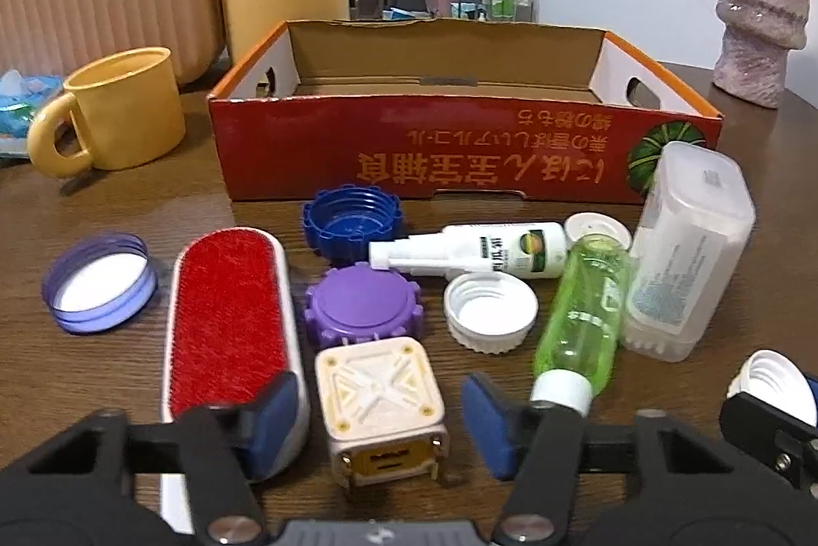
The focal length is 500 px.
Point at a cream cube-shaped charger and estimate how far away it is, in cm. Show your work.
Pixel: (383, 406)
Endpoints: (324, 422), (442, 403)
Size in pixels = √((442 - 324)² + (422 - 403)²) = 120 px
True size ≈ 3.9 cm
Distance from the camera = focal length · true size / size in pixels = 500 · 3.9 / 120 = 16.2 cm
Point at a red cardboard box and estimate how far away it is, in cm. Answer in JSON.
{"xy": [420, 109], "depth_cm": 27.2}
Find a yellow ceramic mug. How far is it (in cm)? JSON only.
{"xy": [121, 106], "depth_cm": 33.5}
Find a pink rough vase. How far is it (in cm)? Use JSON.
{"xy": [763, 6], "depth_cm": 42.7}
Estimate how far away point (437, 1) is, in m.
2.46
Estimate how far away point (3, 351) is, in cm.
21.6
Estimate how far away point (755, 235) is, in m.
0.28
